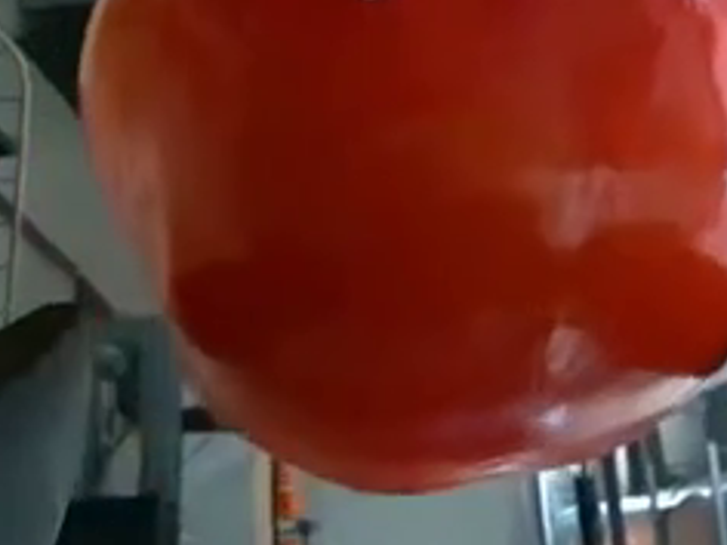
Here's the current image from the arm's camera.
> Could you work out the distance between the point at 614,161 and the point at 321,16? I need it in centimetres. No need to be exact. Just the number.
3
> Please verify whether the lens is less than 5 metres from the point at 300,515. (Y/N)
Y.
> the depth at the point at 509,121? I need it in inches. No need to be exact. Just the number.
3
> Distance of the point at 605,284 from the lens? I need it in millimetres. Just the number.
92
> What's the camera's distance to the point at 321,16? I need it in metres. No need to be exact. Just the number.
0.09
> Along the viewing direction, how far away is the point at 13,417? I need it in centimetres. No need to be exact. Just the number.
9
